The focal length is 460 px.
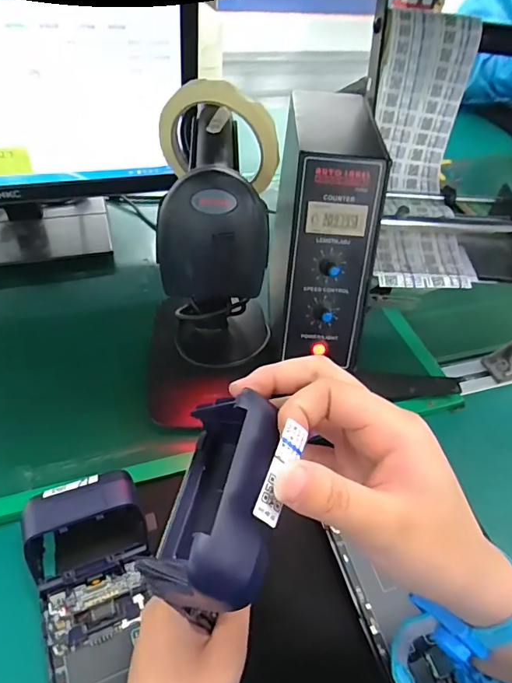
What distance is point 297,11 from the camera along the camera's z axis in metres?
1.10

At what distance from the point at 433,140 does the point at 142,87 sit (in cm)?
30.2

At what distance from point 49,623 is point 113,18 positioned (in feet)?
1.66

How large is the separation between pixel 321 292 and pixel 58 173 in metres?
0.35

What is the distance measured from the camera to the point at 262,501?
6.34 inches

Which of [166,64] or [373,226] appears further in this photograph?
[166,64]

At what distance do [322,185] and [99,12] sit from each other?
0.27 m

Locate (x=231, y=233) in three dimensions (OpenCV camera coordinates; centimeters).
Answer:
(-1.5, -6.5, 27.6)

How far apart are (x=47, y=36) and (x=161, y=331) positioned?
0.955 feet

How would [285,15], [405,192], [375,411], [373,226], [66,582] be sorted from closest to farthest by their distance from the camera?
1. [375,411]
2. [66,582]
3. [373,226]
4. [405,192]
5. [285,15]

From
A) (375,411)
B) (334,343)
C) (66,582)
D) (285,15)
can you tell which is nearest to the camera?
(375,411)

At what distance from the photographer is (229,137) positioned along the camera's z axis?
0.33 meters

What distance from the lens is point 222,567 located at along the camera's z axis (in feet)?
0.52

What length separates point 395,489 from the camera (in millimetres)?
170

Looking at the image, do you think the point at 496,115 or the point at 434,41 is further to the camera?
the point at 496,115

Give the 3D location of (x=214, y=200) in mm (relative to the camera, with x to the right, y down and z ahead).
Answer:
(-24, -83, 269)

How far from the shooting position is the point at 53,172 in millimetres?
527

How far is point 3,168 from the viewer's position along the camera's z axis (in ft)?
1.68

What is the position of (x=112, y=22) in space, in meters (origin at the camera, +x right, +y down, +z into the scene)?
(-0.133, -0.296, 0.427)

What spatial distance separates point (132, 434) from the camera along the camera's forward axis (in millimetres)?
429

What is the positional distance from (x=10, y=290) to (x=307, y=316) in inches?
14.61

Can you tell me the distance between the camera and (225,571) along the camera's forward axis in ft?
0.52

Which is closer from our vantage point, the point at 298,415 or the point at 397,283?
the point at 298,415
